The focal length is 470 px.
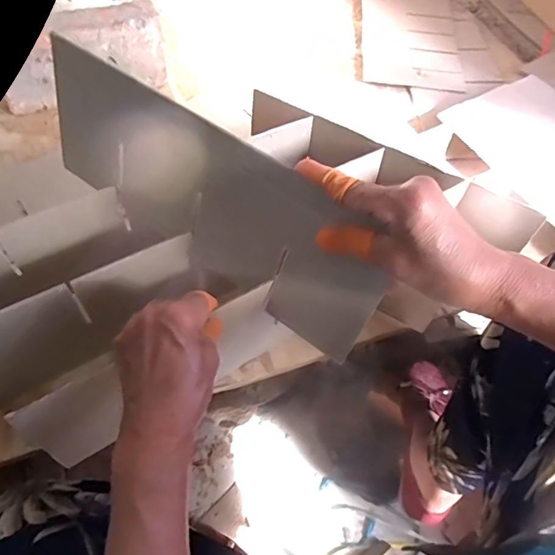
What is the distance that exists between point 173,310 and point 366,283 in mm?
140

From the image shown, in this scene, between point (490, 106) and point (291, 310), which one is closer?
point (291, 310)

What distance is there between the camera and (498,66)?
824 mm

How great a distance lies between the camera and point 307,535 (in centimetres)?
72.9

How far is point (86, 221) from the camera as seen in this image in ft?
1.496

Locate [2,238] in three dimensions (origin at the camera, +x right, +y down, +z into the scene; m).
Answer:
(-0.249, -0.035, 0.427)

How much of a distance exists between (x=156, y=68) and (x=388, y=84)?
0.370 meters

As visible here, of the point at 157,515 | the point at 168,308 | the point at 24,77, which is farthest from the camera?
the point at 24,77

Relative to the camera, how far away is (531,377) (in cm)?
46.0

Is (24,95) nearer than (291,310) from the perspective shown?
No

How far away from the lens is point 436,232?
0.285 m

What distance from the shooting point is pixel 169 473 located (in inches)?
11.57

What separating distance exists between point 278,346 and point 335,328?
0.444 ft

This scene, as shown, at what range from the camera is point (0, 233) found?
42.4 cm

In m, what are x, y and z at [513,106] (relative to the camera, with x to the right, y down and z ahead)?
(0.352, -0.254, 0.702)

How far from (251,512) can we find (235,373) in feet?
1.168

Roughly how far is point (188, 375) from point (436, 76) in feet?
2.301

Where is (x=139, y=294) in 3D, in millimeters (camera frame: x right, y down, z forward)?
(-132, 17, 452)

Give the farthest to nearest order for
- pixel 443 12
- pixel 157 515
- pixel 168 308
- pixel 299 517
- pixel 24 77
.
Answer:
pixel 443 12
pixel 299 517
pixel 24 77
pixel 168 308
pixel 157 515

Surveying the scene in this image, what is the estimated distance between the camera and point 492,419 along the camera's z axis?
0.474 meters

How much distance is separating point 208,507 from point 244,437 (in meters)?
0.117

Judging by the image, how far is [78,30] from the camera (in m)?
0.616
